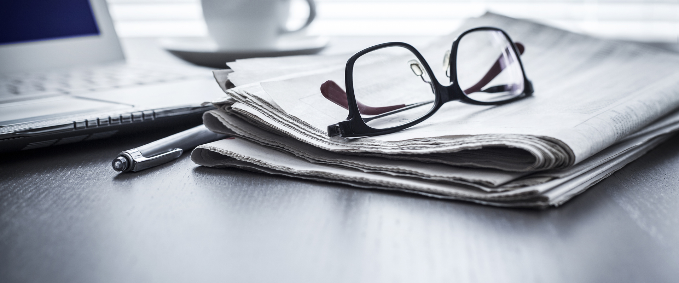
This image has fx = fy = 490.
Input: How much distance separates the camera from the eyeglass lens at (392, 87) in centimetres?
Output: 30.8 cm
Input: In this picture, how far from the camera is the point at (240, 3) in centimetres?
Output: 45.4 cm
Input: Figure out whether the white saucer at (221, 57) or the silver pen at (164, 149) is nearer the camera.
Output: the silver pen
